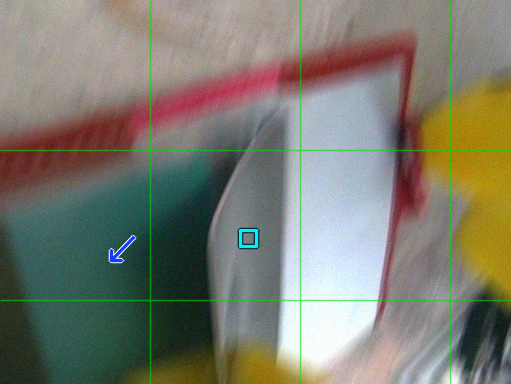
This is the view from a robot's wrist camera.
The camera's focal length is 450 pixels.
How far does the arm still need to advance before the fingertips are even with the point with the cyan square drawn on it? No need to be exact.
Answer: Estimated 2cm.
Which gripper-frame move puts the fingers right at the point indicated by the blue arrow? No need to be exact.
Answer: 2cm to the left, 3cm up and 0cm back to get there.
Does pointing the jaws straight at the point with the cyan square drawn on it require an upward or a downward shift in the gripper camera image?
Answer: Needs to go up.
